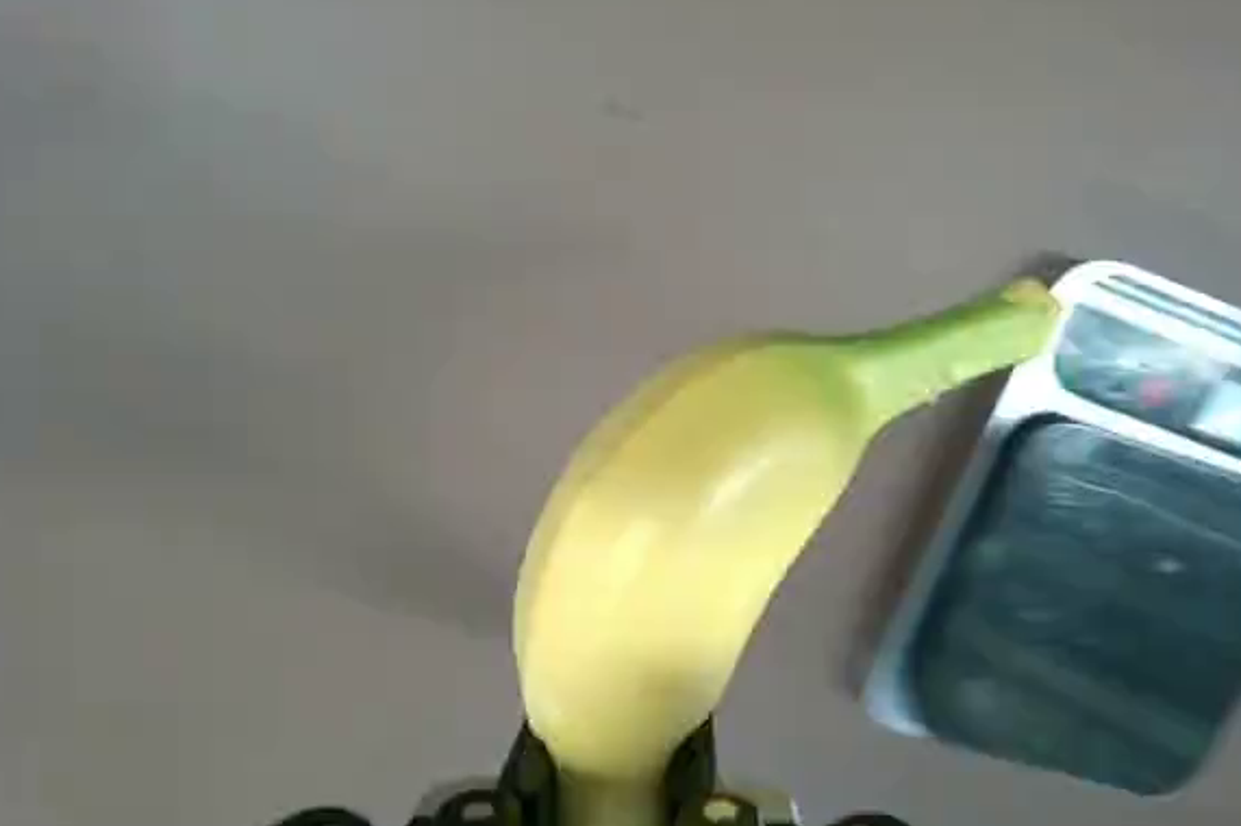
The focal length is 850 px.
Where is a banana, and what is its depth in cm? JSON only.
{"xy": [687, 527], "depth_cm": 11.9}
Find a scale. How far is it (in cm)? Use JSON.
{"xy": [1122, 590], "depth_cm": 33.6}
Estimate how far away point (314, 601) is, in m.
0.34
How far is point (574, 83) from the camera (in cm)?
29.4
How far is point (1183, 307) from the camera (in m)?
0.31
